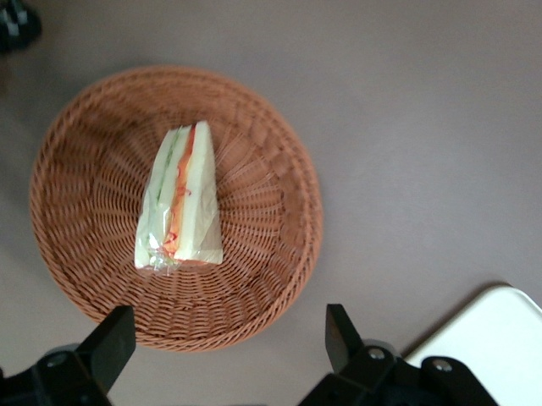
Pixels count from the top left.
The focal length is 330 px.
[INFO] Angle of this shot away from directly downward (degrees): 11
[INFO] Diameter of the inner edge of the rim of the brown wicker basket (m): 0.278
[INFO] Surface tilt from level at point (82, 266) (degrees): 59
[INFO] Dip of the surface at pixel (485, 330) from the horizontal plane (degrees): 0
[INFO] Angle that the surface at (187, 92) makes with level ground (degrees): 51
